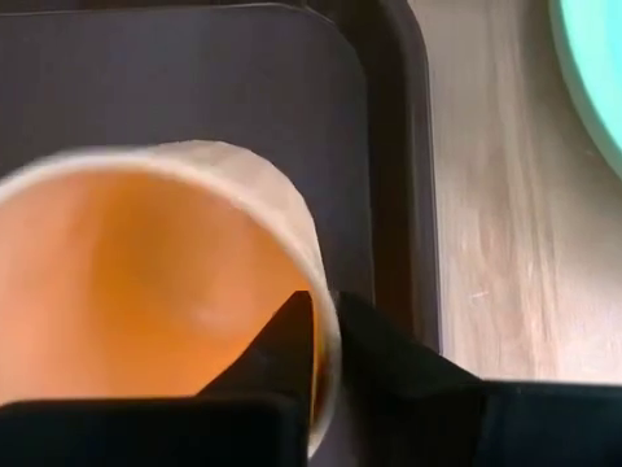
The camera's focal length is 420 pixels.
What's the range from the camera to the spot at pixel <581, 363>? Measure in inches. Number only.
Answer:
7.1
Camera distance of the spot at pixel <112, 65>? Measure in inches. Number only.
Answer:
7.2
how far the spot at pixel <601, 161> from the spot at pixel <30, 29>
Measure in inches. Number only.
Answer:
10.3
Okay, the spot at pixel <125, 131> versus the spot at pixel <131, 370>: which one's closer to the camera?
Answer:
spot at pixel <131, 370>
depth from camera for the spot at pixel <381, 350>
Measure in inches. Number only.
Answer:
2.8
is the camera less than 4 in away from the spot at pixel <30, 29>
Answer:
No
